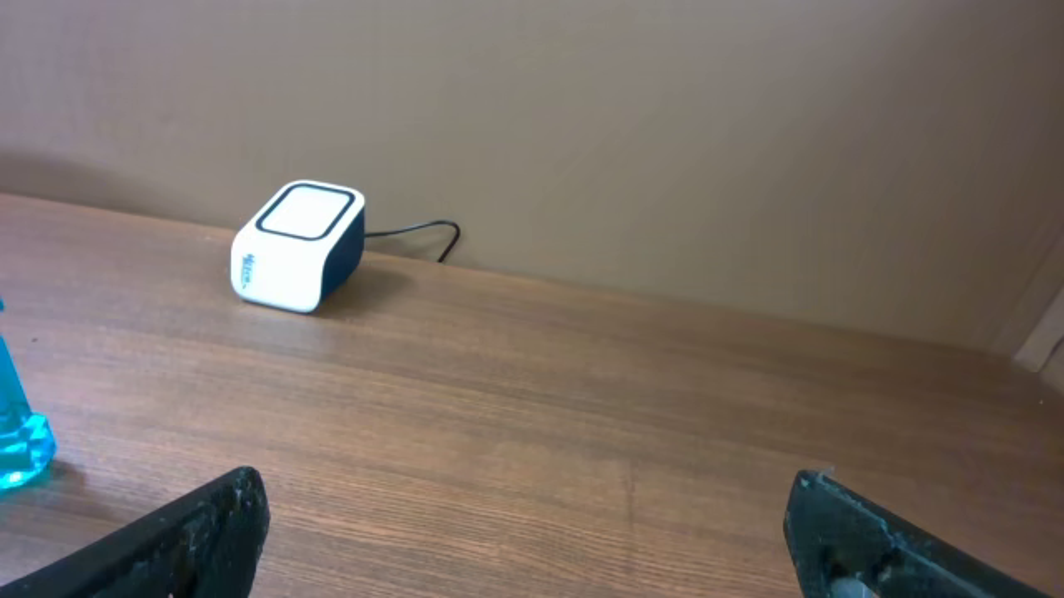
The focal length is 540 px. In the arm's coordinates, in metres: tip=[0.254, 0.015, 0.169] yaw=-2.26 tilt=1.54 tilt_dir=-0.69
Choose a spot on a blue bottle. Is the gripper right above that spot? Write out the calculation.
Blue bottle: at (27, 441)
Where the gripper would land: below the image
Error right in the image ≈ -0.246 m
Error up in the image ≈ 0.149 m
Image right, in the arm's axes = (cos(yaw), sin(yaw)) = (cos(-2.26), sin(-2.26)) = (-0.636, -0.772)
Image up, in the arm's axes = (-sin(yaw), cos(yaw)) = (0.772, -0.636)
Move = error right × image right + error up × image up = -0.246 × (-0.636, -0.772) + 0.149 × (0.772, -0.636) = (0.271, 0.095) m
Target = tip + move = (0.254, 0.015) + (0.271, 0.095) = (0.525, 0.110) m
Length of the move = √(0.271² + 0.095²) = 0.287 m
Lined up (within 0.02 m)? 0.287 ≥ 0.02, so no
